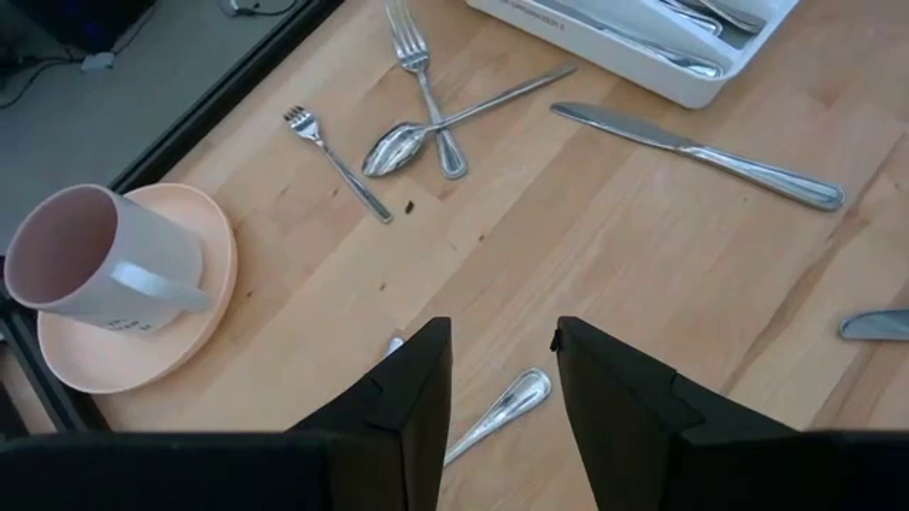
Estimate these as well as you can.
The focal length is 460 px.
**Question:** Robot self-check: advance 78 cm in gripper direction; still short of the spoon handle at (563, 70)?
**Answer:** no

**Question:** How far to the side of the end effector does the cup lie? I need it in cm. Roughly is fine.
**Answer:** My estimate is 25 cm to the left.

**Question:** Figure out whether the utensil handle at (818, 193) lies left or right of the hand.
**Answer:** Going by the photo, right.

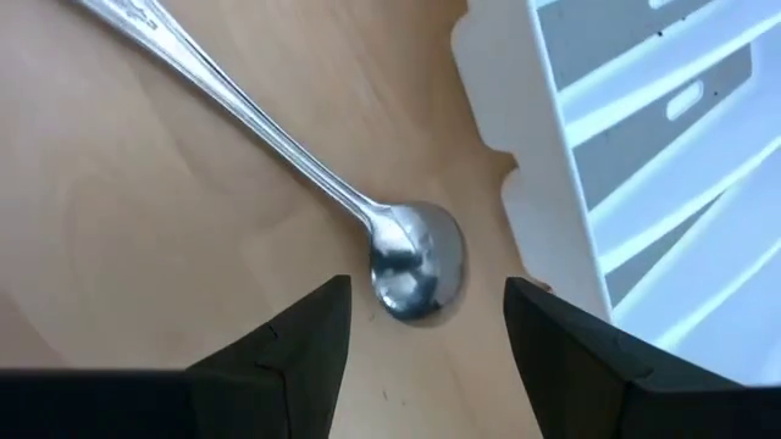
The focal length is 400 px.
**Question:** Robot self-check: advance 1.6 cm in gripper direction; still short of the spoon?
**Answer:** yes

